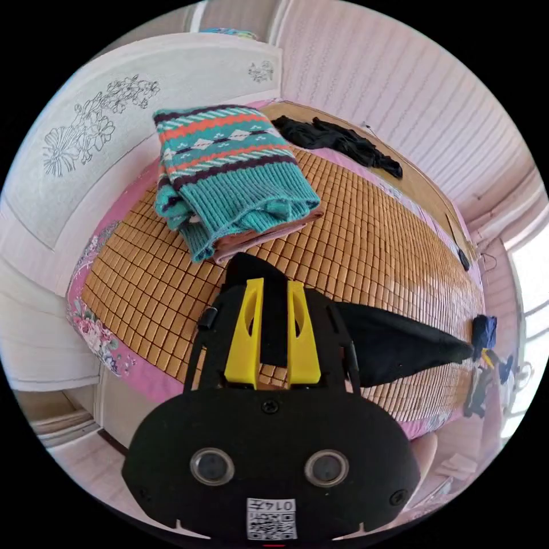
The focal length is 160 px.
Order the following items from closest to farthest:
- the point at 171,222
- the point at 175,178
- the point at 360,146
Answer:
the point at 175,178, the point at 171,222, the point at 360,146

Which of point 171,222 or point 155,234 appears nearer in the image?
point 171,222

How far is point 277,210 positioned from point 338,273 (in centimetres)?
25.0

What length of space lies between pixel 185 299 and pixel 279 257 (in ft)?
0.815

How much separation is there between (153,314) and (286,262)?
0.344 meters

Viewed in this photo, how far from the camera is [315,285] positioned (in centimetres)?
38.5

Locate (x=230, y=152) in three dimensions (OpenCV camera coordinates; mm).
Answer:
(-91, -251, 253)

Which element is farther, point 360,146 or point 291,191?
point 360,146

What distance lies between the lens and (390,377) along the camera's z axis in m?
0.333

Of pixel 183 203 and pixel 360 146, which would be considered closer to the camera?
pixel 183 203

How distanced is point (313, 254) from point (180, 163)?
0.374 m

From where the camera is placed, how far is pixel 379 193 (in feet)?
2.010

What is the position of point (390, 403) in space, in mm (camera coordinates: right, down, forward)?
(344, 369, 318)

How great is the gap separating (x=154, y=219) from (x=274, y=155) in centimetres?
37.1

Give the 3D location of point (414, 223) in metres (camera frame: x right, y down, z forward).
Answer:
(0.708, -0.288, 0.609)

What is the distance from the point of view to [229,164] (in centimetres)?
24.8

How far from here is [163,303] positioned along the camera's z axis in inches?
12.31

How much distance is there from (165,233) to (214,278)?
196mm

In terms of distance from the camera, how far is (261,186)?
0.249 m

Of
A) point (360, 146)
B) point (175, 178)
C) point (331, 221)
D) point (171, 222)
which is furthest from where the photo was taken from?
point (360, 146)

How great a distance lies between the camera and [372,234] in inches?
19.41

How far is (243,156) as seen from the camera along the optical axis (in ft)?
0.847

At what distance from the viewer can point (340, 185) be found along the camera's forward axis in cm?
55.8
